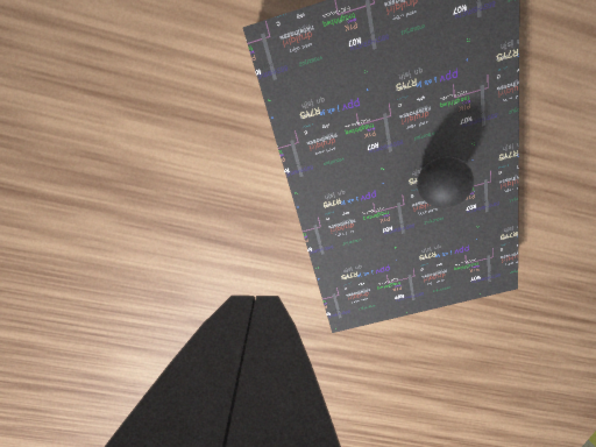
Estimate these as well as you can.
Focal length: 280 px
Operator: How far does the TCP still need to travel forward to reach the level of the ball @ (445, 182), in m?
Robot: 0.068
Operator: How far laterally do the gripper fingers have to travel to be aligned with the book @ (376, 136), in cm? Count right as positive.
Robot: 6.4
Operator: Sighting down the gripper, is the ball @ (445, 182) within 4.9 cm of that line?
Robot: Nope
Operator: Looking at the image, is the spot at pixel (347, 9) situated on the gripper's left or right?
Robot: right
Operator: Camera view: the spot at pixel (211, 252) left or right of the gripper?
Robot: left
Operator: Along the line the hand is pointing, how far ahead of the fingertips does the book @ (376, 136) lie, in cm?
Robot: 9.6
